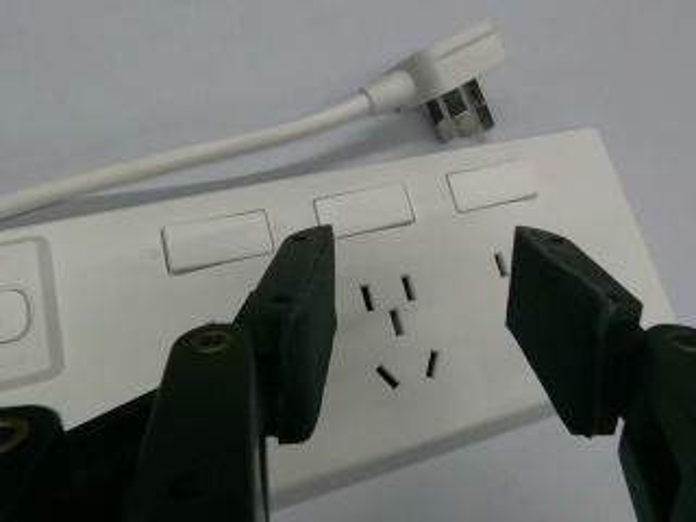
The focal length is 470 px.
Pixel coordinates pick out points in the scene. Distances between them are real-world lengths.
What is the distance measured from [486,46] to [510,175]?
0.149ft

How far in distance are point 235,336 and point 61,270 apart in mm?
83

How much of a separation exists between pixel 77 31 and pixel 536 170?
0.174m

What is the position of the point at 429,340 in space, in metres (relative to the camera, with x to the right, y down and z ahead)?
(0.024, 0.023, 0.136)

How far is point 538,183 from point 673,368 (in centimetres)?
10.2

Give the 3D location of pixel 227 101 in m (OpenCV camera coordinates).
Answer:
(-0.045, -0.060, 0.180)

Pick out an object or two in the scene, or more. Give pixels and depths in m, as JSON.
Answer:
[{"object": "power strip", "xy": [94, 327], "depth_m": 0.130}, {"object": "white plug", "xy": [451, 75], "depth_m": 0.154}]

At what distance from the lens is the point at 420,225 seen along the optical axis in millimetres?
146

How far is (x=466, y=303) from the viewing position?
14.0cm

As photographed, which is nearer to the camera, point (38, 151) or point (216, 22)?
point (38, 151)

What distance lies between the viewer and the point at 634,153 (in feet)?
0.621

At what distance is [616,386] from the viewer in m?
0.075

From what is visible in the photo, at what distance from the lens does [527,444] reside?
15.4 cm

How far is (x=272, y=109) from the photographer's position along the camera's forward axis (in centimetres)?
18.0

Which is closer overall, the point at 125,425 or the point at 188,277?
the point at 125,425

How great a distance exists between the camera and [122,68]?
17.9 centimetres

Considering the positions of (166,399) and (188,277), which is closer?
(166,399)

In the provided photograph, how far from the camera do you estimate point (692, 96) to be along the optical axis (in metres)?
0.201
